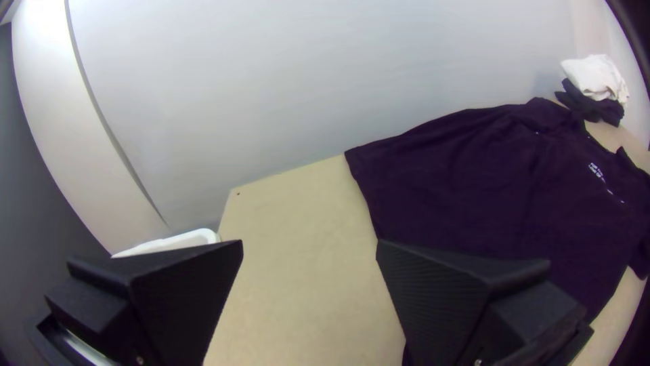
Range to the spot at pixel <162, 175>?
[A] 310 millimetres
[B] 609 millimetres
B
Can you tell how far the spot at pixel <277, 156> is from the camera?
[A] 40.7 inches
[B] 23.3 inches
B
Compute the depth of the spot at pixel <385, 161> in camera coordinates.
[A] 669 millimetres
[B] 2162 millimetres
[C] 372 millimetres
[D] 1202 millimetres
C
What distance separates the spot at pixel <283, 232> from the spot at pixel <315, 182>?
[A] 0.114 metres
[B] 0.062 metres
A
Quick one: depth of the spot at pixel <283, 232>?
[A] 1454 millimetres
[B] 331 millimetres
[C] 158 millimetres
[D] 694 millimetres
B
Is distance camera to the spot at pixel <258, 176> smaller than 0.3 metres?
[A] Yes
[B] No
B
